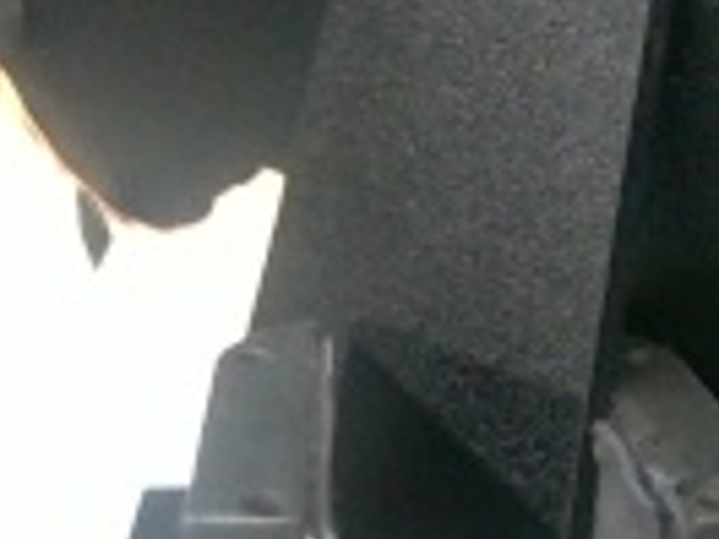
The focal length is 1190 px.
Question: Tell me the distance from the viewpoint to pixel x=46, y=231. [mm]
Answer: 217 mm

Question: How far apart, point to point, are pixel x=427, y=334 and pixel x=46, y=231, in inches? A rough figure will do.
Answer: 5 in

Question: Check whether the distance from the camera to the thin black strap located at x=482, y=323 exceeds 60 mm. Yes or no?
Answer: yes

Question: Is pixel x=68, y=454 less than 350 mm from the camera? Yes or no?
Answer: yes

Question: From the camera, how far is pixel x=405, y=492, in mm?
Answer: 98 mm

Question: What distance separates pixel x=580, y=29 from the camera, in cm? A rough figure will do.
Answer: 10 cm

